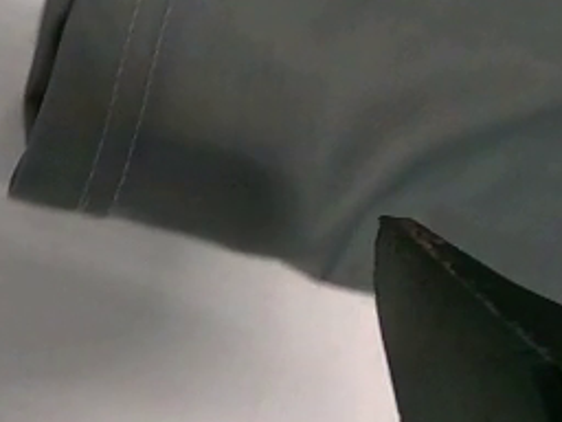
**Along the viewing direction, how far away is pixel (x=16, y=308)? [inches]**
7.8 in, roughly.

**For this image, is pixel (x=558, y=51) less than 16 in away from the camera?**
yes

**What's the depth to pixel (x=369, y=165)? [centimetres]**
That's 20.8 cm.

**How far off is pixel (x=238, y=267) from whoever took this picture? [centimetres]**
Estimated at 20.9 cm.

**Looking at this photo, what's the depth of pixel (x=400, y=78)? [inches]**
It's roughly 7.9 in from the lens.

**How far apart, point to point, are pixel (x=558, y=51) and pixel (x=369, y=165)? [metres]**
That's roughly 0.052 m.

